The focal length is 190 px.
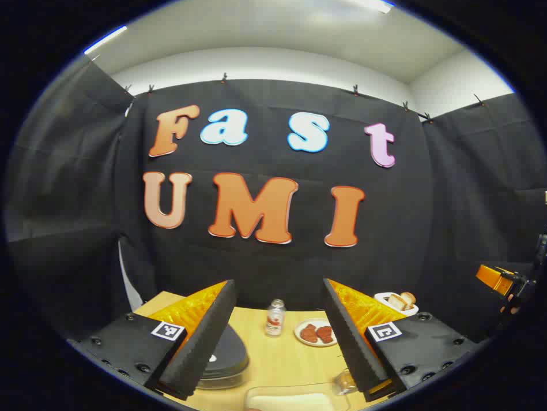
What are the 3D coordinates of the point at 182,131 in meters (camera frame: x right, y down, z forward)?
(-0.477, -0.437, 0.810)

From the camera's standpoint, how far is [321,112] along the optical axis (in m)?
0.808

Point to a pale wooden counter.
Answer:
[282, 358]

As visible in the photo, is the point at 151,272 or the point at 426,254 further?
the point at 151,272

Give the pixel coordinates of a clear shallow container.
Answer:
[297,400]

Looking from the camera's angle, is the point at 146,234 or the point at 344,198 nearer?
the point at 344,198

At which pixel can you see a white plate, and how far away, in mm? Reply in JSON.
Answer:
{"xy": [315, 332], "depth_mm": 533}

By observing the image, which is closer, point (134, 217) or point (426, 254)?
point (426, 254)

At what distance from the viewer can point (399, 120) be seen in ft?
2.636

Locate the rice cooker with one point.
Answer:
[225,358]

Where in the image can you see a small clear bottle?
(275, 317)

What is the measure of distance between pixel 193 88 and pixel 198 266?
3.723 ft

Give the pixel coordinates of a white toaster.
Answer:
(397,302)

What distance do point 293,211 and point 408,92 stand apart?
143.1 cm

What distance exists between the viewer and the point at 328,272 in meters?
0.745

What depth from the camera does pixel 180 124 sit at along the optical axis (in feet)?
2.665

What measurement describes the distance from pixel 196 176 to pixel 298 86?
783 mm

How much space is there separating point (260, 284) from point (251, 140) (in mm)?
747

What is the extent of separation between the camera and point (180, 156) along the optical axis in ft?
2.626

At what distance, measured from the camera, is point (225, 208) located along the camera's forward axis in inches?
30.63

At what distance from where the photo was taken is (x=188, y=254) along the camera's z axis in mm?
792

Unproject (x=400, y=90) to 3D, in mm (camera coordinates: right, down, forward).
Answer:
(956, -996, 879)

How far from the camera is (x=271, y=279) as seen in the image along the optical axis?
0.755 metres
